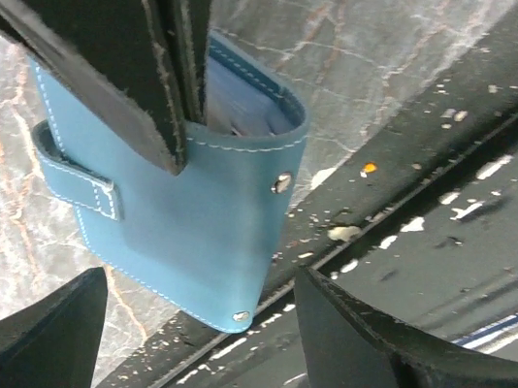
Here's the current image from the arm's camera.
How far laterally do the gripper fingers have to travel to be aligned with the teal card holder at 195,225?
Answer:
1mm left
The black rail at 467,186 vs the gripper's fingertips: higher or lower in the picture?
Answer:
higher
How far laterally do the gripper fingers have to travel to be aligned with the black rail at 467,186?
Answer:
95mm right
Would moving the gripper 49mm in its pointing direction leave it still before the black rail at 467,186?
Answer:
nope
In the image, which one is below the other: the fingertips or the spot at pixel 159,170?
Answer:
the fingertips
